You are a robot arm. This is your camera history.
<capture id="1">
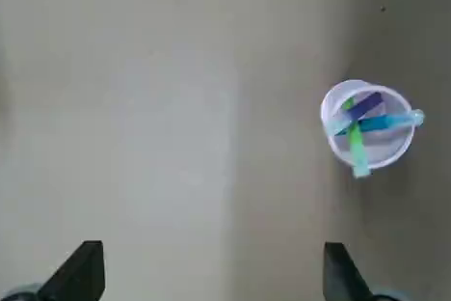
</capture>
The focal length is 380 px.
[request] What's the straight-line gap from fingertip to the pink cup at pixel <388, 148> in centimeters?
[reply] approximately 31.8 centimeters
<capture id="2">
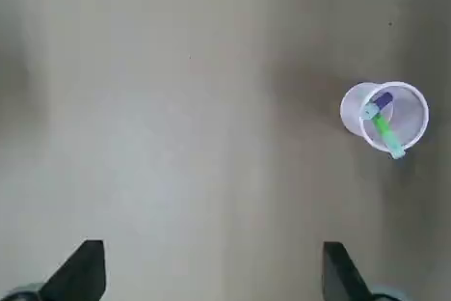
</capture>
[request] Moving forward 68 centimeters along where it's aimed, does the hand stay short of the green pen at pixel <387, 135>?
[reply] no
